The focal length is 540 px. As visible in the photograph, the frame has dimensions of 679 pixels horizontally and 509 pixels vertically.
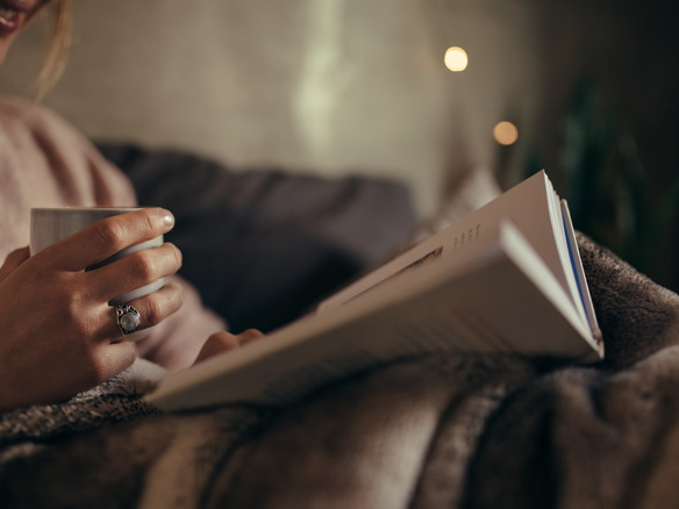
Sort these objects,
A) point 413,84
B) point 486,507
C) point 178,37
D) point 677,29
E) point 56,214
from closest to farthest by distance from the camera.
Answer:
point 486,507
point 56,214
point 178,37
point 413,84
point 677,29

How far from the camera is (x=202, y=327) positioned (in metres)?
0.82

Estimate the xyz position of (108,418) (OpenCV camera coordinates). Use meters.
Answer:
(-0.17, 0.12, 0.38)

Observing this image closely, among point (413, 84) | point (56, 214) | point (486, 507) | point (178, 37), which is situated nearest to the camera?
point (486, 507)

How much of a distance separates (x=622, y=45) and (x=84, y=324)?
7.82ft

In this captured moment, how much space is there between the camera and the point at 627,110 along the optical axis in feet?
7.32

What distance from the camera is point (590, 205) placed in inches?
73.1

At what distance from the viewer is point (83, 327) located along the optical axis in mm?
398

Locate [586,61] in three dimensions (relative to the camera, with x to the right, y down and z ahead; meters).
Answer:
(0.95, -0.75, 2.14)

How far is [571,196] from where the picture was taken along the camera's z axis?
1844mm

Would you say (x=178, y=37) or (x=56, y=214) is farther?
(x=178, y=37)

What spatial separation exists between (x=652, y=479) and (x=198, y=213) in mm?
916

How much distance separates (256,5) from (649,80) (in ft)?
5.36

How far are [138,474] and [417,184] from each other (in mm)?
1671

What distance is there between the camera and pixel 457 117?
1.97 metres

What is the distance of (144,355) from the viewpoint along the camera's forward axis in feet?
2.53

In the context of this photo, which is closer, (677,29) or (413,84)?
(413,84)

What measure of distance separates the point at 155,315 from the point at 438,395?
0.24 metres

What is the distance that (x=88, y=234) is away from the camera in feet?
1.32

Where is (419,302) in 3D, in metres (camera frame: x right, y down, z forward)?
(0.04, 0.03, 0.29)

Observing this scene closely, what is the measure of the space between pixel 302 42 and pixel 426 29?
0.48m

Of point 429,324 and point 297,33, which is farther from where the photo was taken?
point 297,33

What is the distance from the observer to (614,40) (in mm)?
2174
